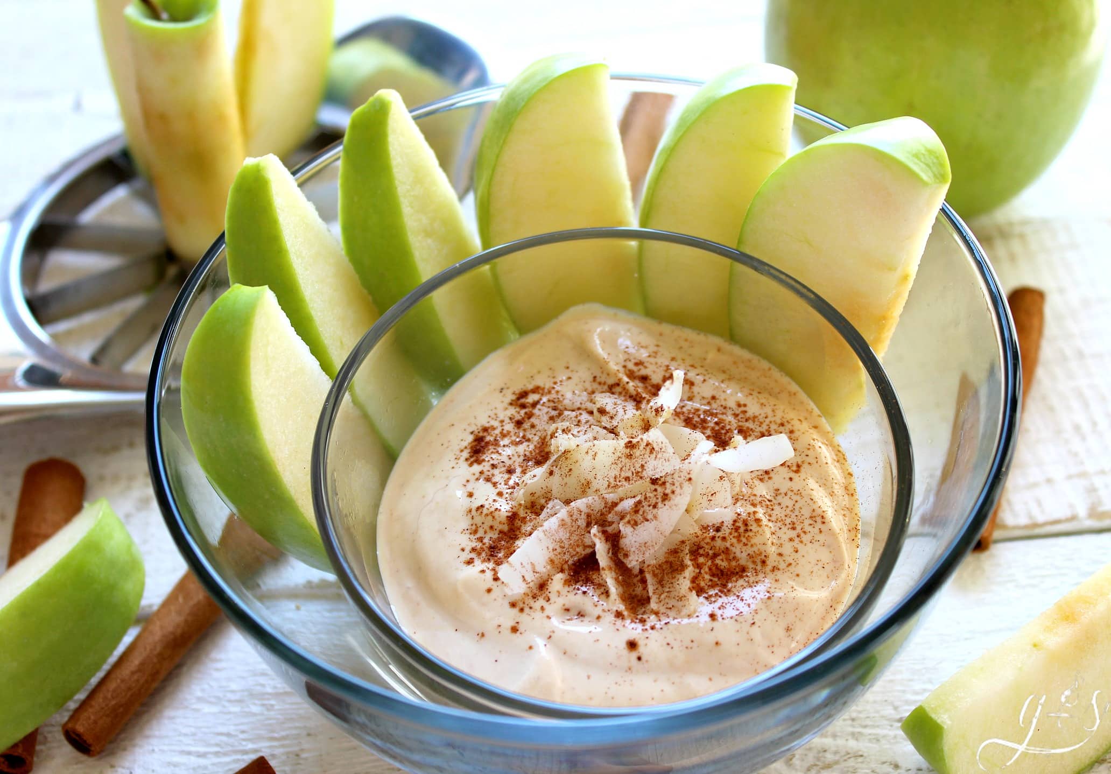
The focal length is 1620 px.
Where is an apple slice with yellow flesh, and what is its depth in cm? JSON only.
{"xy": [838, 251], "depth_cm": 34.6}
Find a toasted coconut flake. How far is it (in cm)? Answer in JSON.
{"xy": [600, 468], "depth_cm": 33.3}
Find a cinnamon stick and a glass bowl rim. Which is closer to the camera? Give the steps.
Cinnamon stick: at (1029, 354), depth: about 42.0 cm
Glass bowl rim: at (579, 725), depth: about 28.1 cm
Depths: 28.1 < 42.0
Closer to the camera: glass bowl rim
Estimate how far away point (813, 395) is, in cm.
36.4
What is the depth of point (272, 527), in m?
0.34
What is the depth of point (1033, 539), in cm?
38.9
